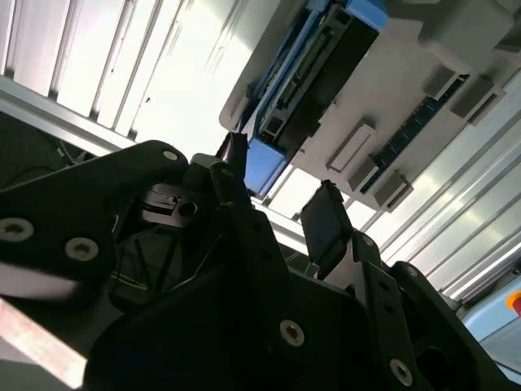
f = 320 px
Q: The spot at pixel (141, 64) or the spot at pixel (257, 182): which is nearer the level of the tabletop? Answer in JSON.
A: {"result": "spot at pixel (141, 64)"}
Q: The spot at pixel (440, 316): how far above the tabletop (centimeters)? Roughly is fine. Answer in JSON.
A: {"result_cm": 24}
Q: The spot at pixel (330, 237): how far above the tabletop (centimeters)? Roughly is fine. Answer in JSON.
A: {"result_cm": 21}
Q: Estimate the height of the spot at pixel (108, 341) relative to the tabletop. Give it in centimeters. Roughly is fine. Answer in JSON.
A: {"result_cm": 27}
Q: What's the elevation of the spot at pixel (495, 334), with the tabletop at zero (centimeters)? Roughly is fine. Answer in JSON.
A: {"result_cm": 3}
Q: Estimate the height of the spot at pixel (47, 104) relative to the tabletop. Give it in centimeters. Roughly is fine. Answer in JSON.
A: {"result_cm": 0}
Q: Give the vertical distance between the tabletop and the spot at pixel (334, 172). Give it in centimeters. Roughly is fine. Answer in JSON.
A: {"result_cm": 2}
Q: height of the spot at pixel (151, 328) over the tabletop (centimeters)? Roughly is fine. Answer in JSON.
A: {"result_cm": 27}
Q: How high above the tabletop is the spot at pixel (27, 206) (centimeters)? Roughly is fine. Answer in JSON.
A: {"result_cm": 25}
